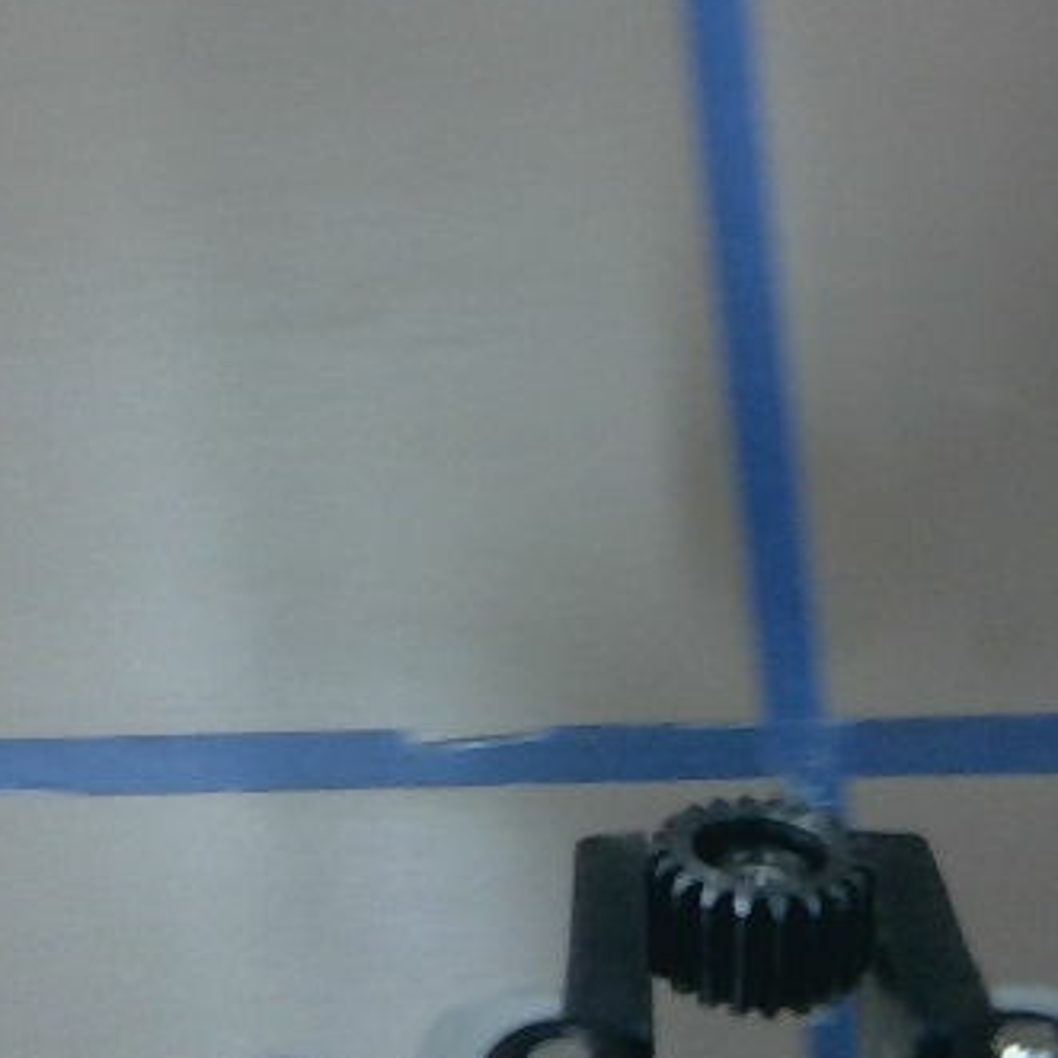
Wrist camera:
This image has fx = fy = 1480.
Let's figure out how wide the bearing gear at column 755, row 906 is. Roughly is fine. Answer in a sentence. Edge to edge, the bearing gear at column 755, row 906 spans 2 cm.
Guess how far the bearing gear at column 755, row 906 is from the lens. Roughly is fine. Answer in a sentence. The camera is separated from the bearing gear at column 755, row 906 by 14 cm.
